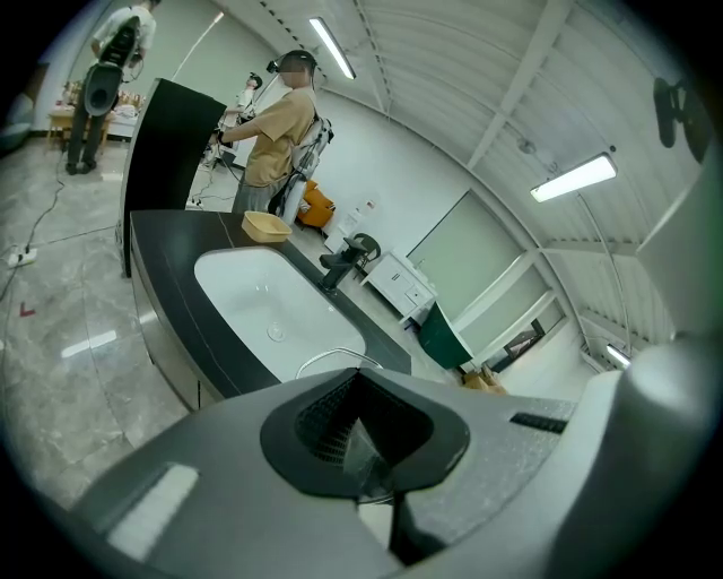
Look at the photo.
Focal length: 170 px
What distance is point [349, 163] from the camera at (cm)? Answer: The camera is 298 centimeters from point [349, 163].
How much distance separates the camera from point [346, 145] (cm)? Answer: It's 290 centimeters away.
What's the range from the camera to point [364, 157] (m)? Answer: The camera is 2.89 meters from point [364, 157].
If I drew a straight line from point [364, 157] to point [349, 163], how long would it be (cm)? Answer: About 31 centimeters, straight-line.
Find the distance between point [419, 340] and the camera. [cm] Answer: About 276 centimeters from the camera.
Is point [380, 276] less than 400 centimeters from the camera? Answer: Yep.
